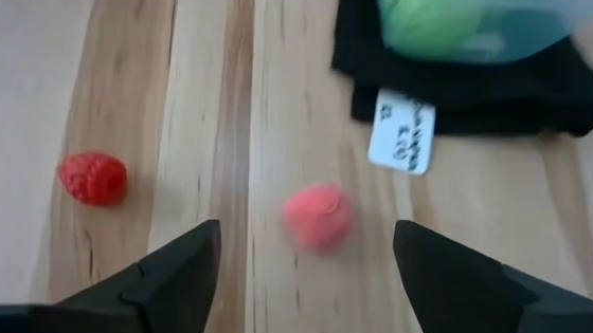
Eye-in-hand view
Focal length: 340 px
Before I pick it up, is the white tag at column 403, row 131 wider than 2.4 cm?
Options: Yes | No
Yes
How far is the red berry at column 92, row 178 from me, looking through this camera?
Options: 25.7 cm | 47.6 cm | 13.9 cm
13.9 cm
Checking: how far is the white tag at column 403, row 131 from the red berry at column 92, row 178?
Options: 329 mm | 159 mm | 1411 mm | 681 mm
159 mm
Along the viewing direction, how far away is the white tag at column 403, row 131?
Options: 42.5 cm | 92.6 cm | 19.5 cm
19.5 cm
